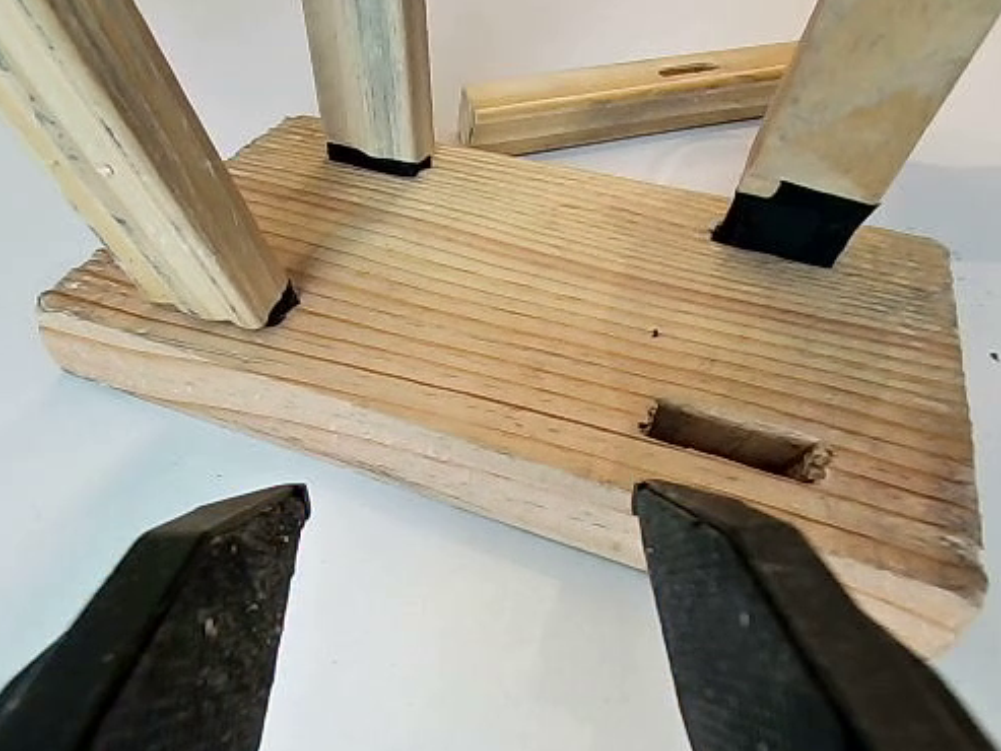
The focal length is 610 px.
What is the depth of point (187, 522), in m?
0.078
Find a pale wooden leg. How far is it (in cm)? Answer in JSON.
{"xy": [39, 19], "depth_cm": 10.6}
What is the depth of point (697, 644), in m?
0.077
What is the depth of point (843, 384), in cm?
15.0
